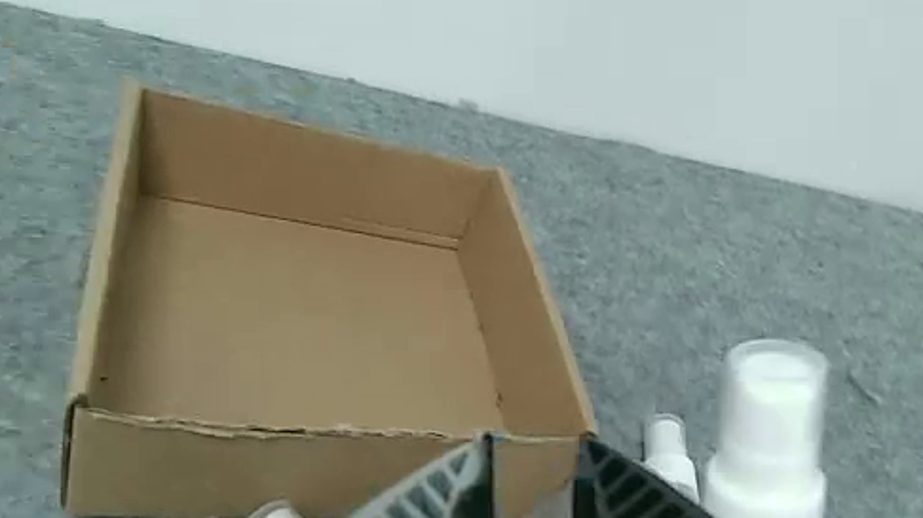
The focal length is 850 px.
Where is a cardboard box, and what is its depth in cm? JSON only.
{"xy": [318, 306], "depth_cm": 35.4}
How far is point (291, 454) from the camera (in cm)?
26.6
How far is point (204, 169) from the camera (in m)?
0.36
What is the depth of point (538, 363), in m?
0.33
